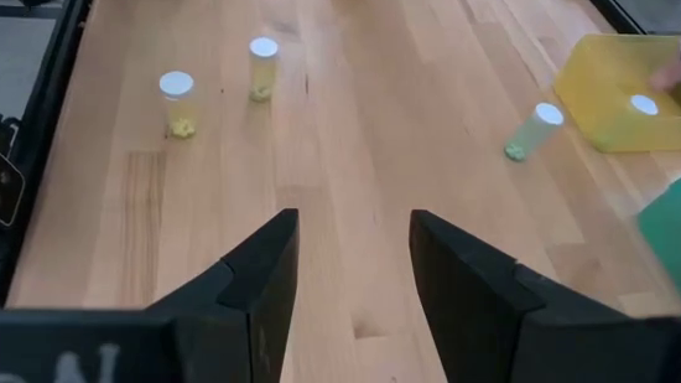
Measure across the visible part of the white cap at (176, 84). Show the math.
Actual size ≈ 2.6 cm
Edge pixels: (163, 91), (191, 76)
Size in pixels = √((191 - 163)² + (91 - 76)²) = 32 px
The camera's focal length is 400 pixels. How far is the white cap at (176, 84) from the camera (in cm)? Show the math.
Depth = focal length × actual size / size in pixels = 400 × 2.6 / 32 = 32.5 cm
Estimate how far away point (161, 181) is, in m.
0.345
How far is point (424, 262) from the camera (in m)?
0.092
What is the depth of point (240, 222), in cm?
33.3
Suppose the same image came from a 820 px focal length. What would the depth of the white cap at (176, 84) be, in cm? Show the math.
Depth = focal length × actual size / size in pixels = 820 × 2.6 / 32 = 66.6 cm
